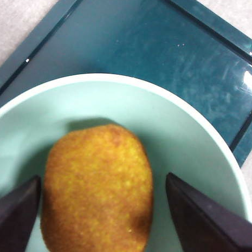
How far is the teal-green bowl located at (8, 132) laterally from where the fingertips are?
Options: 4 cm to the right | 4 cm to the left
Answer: 4 cm to the left
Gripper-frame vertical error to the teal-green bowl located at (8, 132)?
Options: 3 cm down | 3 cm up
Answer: 3 cm up
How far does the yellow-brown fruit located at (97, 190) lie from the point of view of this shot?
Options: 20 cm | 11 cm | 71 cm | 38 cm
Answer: 11 cm
